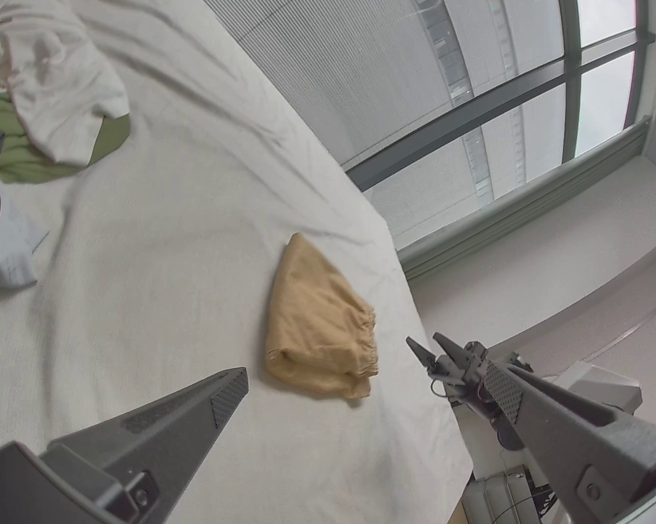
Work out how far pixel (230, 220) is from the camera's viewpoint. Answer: 37.3 cm.
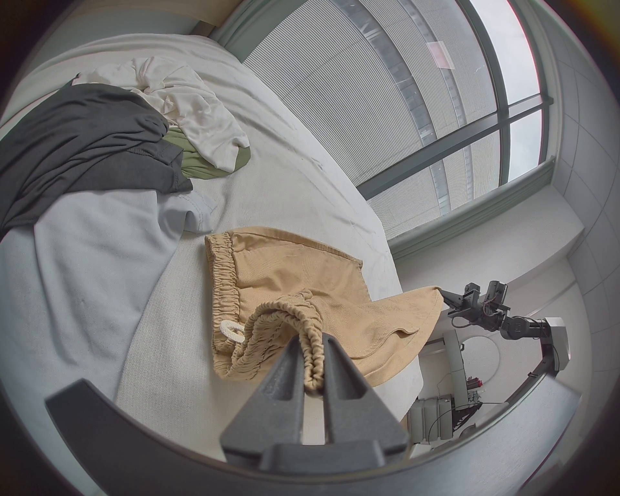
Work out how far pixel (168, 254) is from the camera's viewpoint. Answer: 14.1 cm.
